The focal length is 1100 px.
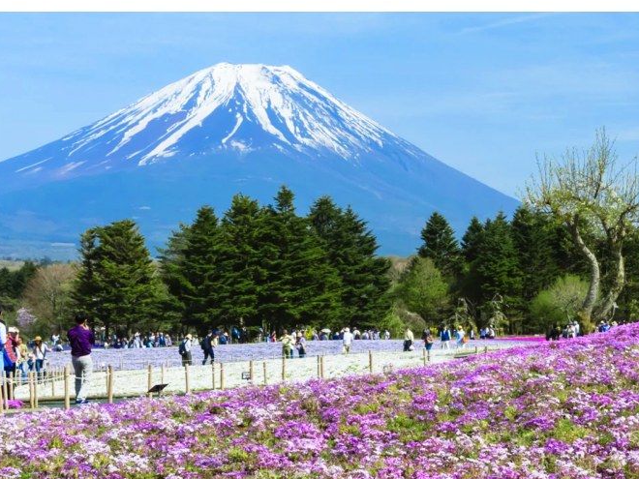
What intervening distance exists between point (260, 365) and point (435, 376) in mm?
25164

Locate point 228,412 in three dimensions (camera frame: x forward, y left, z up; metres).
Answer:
(22.59, 1.88, -3.57)

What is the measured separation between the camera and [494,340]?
79.1 metres

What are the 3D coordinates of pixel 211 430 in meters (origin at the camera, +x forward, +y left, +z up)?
(21.07, 2.07, -3.67)

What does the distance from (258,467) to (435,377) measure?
8831 mm

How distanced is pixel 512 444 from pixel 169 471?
597 cm

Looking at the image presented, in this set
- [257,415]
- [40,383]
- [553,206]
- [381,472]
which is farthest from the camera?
[553,206]

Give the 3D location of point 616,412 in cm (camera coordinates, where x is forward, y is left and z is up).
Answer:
(2125, -572, -334)

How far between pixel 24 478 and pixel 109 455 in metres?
1.67

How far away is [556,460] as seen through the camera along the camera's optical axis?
1813 centimetres

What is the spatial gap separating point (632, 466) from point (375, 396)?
7.46m

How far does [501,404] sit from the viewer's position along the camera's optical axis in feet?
73.5

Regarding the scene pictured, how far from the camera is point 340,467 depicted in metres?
17.9

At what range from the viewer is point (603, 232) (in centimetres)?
7683

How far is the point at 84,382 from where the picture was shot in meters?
28.5

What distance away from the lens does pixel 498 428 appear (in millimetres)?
20592

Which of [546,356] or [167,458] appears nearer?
[167,458]

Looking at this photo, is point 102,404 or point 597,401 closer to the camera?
point 597,401

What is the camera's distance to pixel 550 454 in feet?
60.6

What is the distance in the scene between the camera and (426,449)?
19.1 metres

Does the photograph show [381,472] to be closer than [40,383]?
Yes

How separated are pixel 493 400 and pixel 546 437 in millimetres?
3195

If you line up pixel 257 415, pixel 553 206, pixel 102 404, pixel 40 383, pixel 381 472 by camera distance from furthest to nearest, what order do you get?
pixel 553 206 → pixel 40 383 → pixel 102 404 → pixel 257 415 → pixel 381 472
